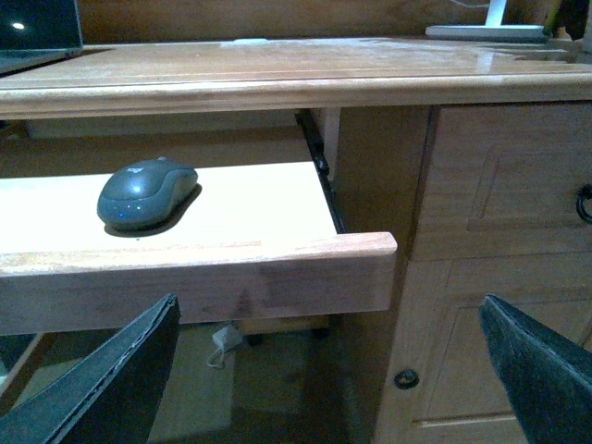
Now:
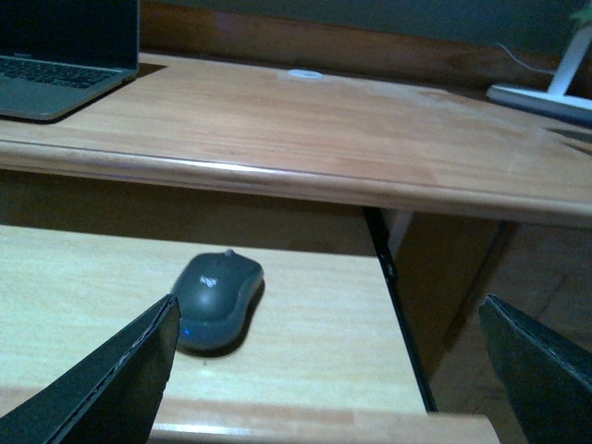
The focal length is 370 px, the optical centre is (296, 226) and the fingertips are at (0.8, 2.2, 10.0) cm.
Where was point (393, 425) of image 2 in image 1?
[298, 243]
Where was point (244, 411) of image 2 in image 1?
[162, 250]
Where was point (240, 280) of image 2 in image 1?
[168, 170]
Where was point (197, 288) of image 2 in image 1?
[124, 176]
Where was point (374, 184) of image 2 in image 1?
[290, 83]
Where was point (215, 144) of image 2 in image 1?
[145, 76]
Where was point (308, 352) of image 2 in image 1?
[234, 221]
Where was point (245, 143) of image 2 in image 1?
[174, 74]
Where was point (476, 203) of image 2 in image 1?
[388, 87]
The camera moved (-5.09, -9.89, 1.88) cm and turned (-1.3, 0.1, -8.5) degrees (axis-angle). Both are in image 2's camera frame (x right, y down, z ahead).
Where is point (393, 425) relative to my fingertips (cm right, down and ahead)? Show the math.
Same point in image 1: (298, 243)
Lens distortion: small
Without the rotation = (298, 243) rotated by (1.3, -0.1, 8.5) degrees = (295, 235)
Parallax in y = 235 − 425 = -190 px
Pixels from centre = 235 − 226 = 9 px
Depth = (focal length × move down − pixels from centre × move ahead) / parallax = (370 × (-9.89) − 9 × 1.88) / (-190) = (-3659.3 − 16.92) / (-190) = -3676.22 / (-190) = 19.3 cm
Right of the camera ≈ 5.1 cm
Down from the camera ≈ 10.5 cm
From the fingertips = (right, down, depth) − fingertips = (5.1, 10.5, 19.3) − (0.8, 2.2, 10.0) = (4.3, 8.3, 9.3) cm
Would the fingertips close on that exact spot? no
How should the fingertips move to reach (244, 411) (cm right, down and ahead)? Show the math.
Same point in image 1: (162, 250)
Lens distortion: small
Without the rotation = (162, 250) rotated by (1.3, -0.1, 8.5) degrees = (160, 222)
Parallax in y = 222 − 411 = -189 px
Pixels from centre = 222 − 226 = -4 px
Depth = (focal length × move down − pixels from centre × move ahead) / parallax = (370 × (-9.89) − (-4) × 1.88) / (-189) = (-3659.3 − (-7.52)) / (-189) = -3651.78 / (-189) = 19.3 cm
Right of the camera = (x − centre x) × depth / focal length = (244 − 296) × 19.3 / 370 = -2.7 cm
Down from the camera = (y − centre y) × depth / focal length = (411 − 226) × 19.3 / 370 = 9.7 cm
From the fingertips = (right, down, depth) − fingertips = (-2.7, 9.7, 19.3) − (0.8, 2.2, 10.0) = (-3.5, 7.5, 9.3) cm
Would the fingertips close on that exact spot? no
